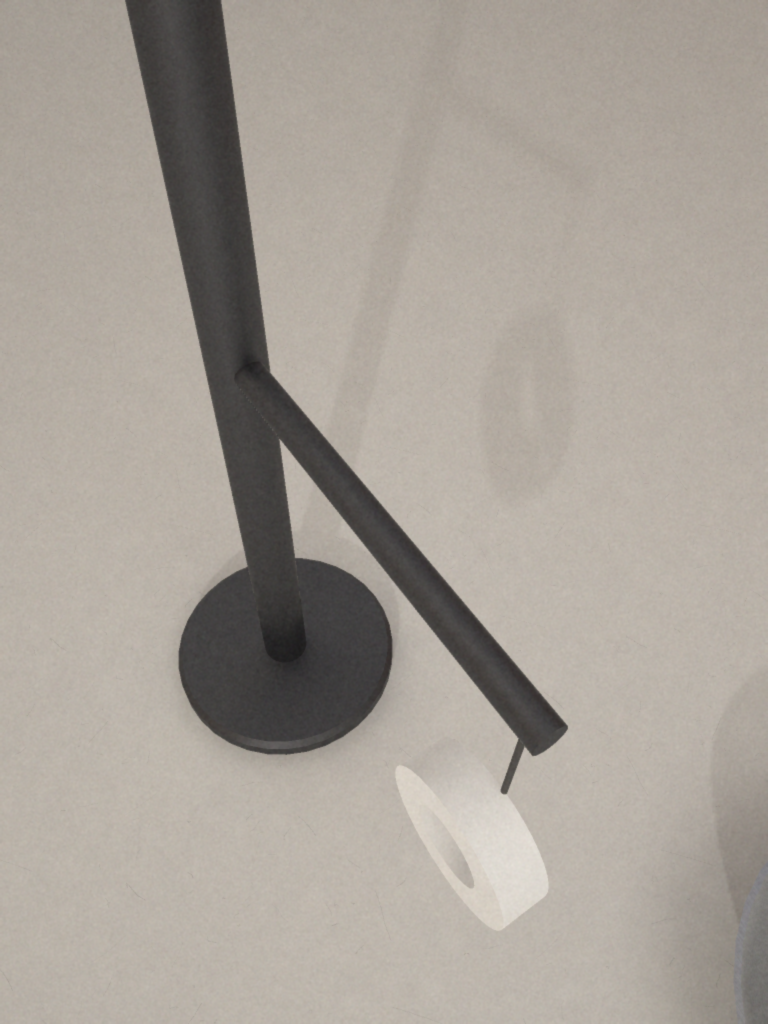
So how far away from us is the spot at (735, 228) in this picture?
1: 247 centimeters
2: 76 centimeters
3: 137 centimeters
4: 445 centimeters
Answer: 2
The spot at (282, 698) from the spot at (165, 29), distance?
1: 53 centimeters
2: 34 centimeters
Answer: 2
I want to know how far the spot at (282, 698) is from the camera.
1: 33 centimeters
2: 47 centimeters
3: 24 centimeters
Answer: 2
